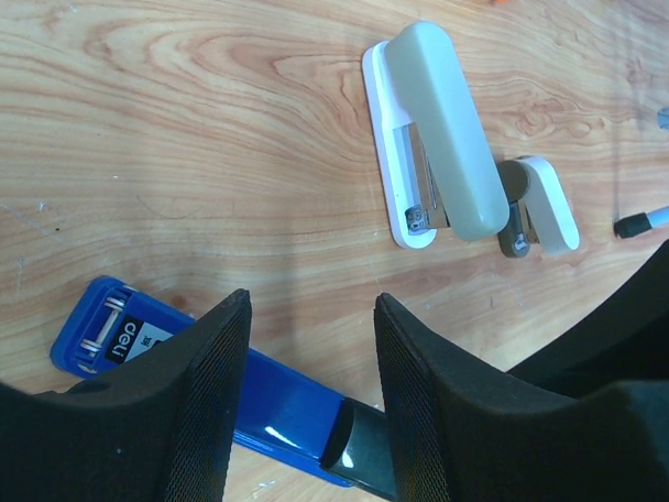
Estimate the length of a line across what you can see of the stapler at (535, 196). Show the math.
Real size ~ 5.3 cm
Opposite edges: (532, 157), (539, 242)
Apparent size = sqrt((539 - 532)**2 + (242 - 157)**2) = 85 px
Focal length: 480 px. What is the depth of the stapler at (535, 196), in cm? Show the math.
Distance from the camera = focal length * real size / apparent size = 480 * 5.3 / 85 = 29.9 cm
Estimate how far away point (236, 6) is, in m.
0.197
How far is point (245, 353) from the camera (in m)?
0.138
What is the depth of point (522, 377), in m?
0.177
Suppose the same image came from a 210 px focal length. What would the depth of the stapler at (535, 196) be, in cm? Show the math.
Distance from the camera = focal length * real size / apparent size = 210 * 5.3 / 85 = 13.1 cm
